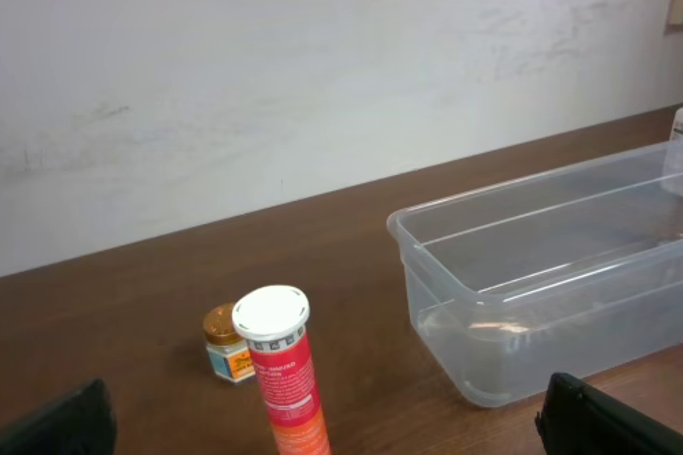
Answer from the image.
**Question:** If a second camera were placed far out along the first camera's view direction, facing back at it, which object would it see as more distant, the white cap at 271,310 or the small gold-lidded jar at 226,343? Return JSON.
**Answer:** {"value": "the white cap"}

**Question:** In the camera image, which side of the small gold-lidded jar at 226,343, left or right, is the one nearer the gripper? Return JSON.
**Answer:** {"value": "right"}

